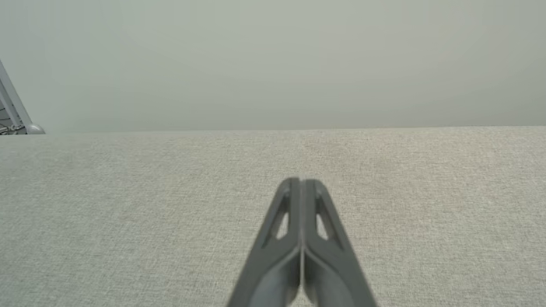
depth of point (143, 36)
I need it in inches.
roughly 27.0 inches
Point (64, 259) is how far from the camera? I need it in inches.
roughly 12.1 inches
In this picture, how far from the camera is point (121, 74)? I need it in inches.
roughly 29.3 inches
